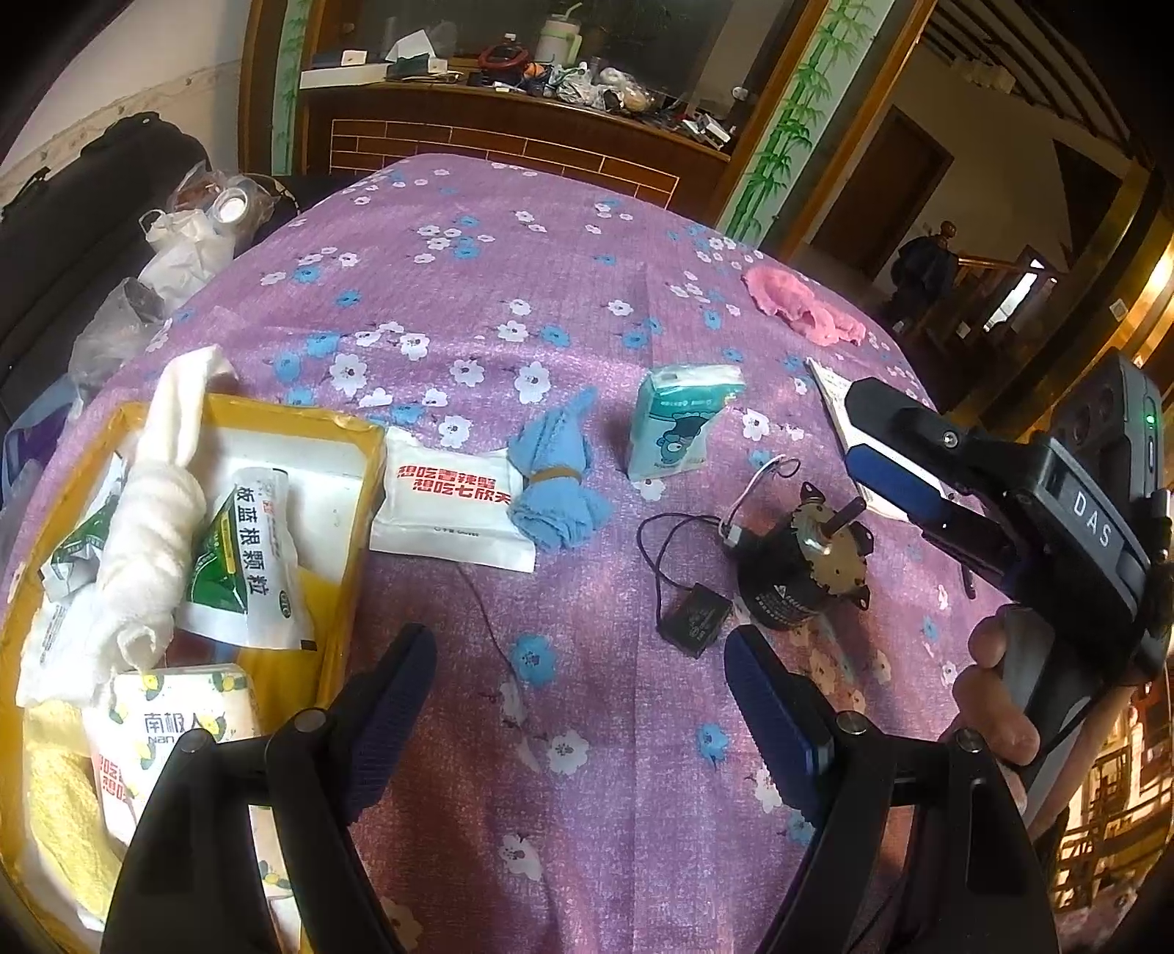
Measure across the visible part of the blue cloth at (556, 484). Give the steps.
Physical span ≈ 7.1 cm
Opposite edges: (547, 411), (565, 547)
Apparent span = sqrt((565 - 547)^2 + (547 - 411)^2) = 137 px
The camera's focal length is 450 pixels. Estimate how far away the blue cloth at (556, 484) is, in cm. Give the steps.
Depth = focal length * physical span / apparent span = 450 * 7.1 / 137 = 23.3 cm
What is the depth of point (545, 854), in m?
0.142
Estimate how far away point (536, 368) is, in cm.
26.8
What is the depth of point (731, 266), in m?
0.537
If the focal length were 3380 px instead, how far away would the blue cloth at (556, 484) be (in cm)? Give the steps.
Depth = focal length * physical span / apparent span = 3380 * 7.1 / 137 = 175.2 cm
